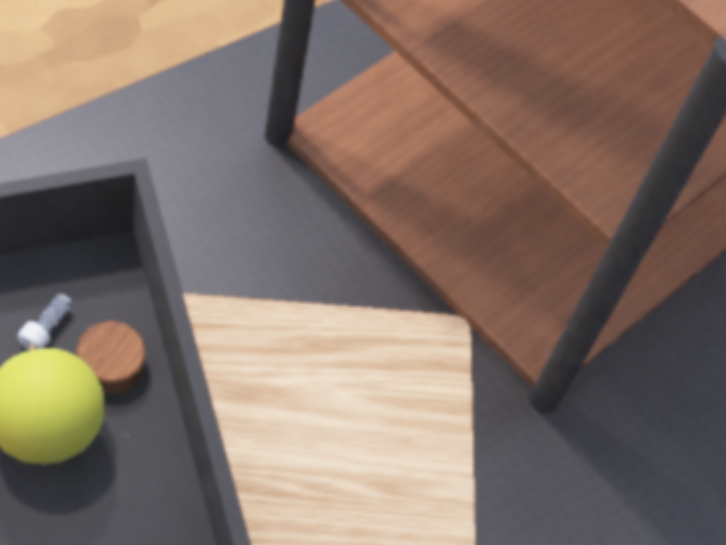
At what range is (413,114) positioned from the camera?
1.16 metres

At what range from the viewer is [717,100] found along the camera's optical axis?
76.2 centimetres

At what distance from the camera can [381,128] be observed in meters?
1.15

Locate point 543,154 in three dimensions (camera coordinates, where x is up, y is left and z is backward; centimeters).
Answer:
(6.9, -10.5, -92.8)

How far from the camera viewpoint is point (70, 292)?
1053mm

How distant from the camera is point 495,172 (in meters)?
1.14

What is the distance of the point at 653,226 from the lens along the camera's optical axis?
0.86 meters

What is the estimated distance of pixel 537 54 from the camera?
0.97 meters

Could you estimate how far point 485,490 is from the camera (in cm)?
102.6

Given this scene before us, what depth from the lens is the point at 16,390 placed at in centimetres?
93.5
